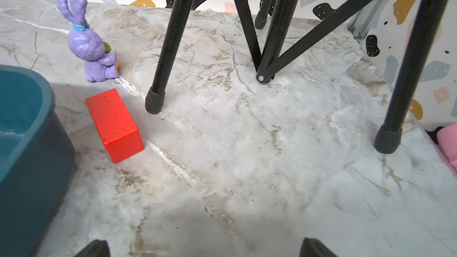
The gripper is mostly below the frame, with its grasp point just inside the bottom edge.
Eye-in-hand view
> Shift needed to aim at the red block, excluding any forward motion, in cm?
7.8 left, then 1.9 up
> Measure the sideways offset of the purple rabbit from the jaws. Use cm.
12.0 left
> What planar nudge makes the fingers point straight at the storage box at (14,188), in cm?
10.2 left, then 1.5 up
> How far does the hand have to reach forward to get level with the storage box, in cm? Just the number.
2.1
